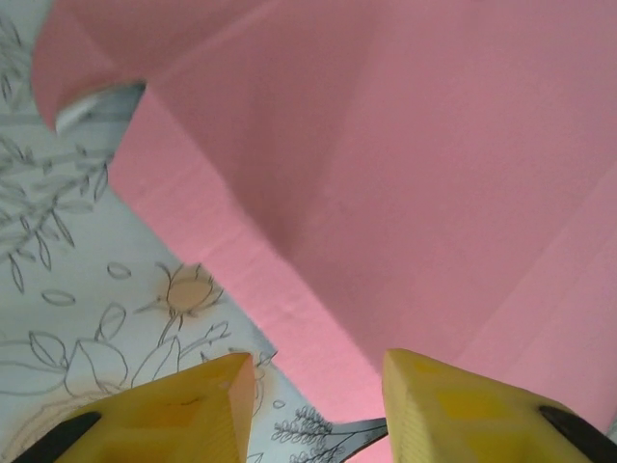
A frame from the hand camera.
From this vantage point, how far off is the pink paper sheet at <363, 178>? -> 13.6 cm
